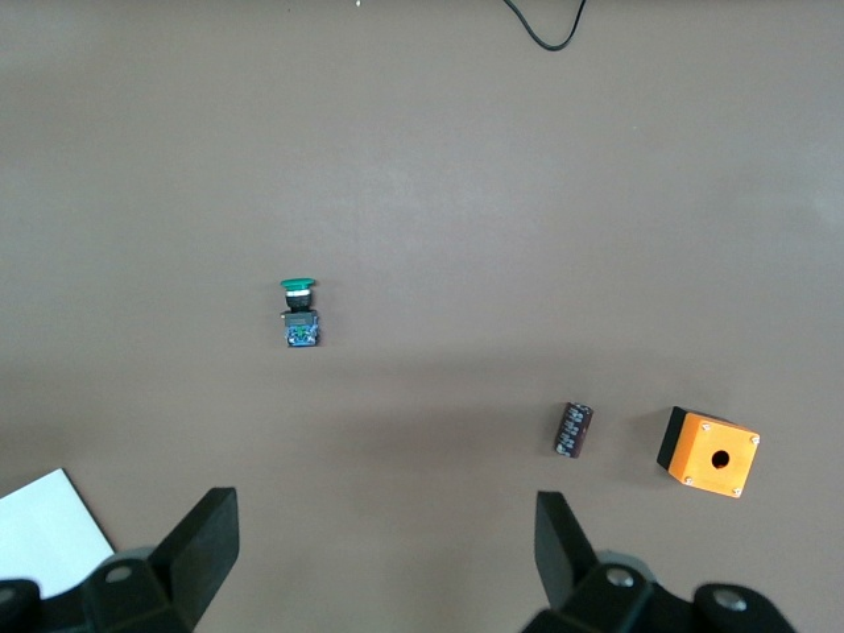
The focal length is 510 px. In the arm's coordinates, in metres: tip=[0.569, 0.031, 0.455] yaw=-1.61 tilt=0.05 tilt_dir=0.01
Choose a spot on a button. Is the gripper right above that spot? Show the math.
Button: pixel (301, 318)
Where the gripper would land: (414, 343)
Gap right in the picture ≈ -0.129 m
Gap up in the picture ≈ 0.034 m
Picture right, in the arm's axes = (cos(yaw), sin(yaw)) = (cos(-1.61), sin(-1.61)) = (-0.039, -0.999)
Picture up, in the arm's axes = (-sin(yaw), cos(yaw)) = (0.999, -0.039)
Move = gap right × picture right + gap up × picture up = -0.129 × (-0.039, -0.999) + 0.034 × (0.999, -0.039) = (0.039, 0.128) m
Goal = tip + move = (0.569, 0.031) + (0.039, 0.128) = (0.608, 0.159) m
Distance to move = √(0.039² + 0.128²) = 0.134 m
Lined up (within 0.02 m)? 0.134 ≥ 0.02, so no
